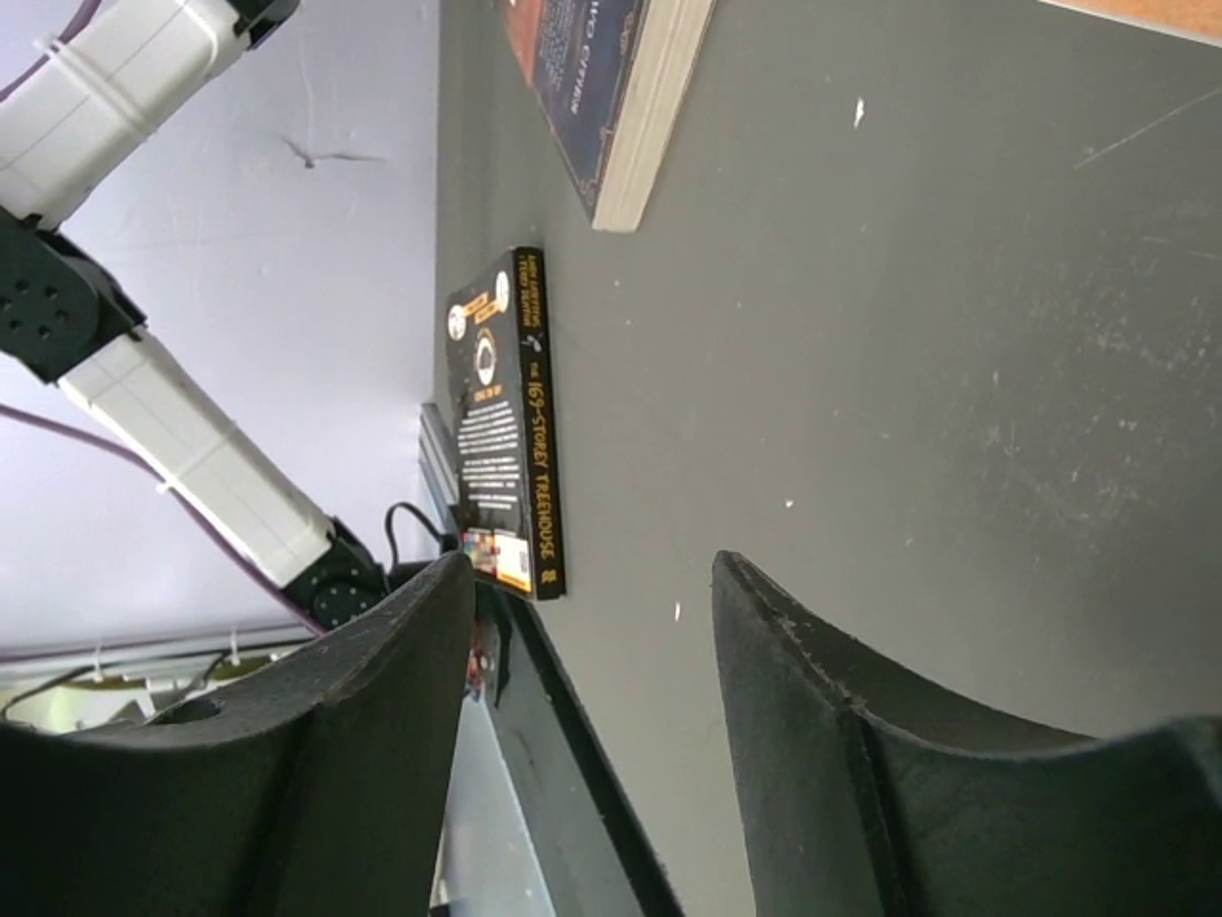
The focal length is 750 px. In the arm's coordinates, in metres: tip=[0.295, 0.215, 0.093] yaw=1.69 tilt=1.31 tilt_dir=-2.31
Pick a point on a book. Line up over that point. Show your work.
Book: at (499, 348)
Where the gripper would land: (901, 543)
Error right in the image: about -0.303 m
Error up in the image: about 0.071 m
Image right, in the arm's axes = (cos(yaw), sin(yaw)) = (cos(1.69), sin(1.69)) = (-0.119, 0.993)
Image up, in the arm's axes = (-sin(yaw), cos(yaw)) = (-0.993, -0.119)
Move = error right * image right + error up * image up = -0.303 * (-0.119, 0.993) + 0.071 * (-0.993, -0.119) = (-0.034, -0.309) m
New position = tip + move = (0.295, 0.215) + (-0.034, -0.309) = (0.261, -0.094) m
Distance to move = sqrt((-0.034)^2 + (-0.309)^2) = 0.311 m
Lined up before moving (within 0.02 m)? 0.311 >= 0.02, so no
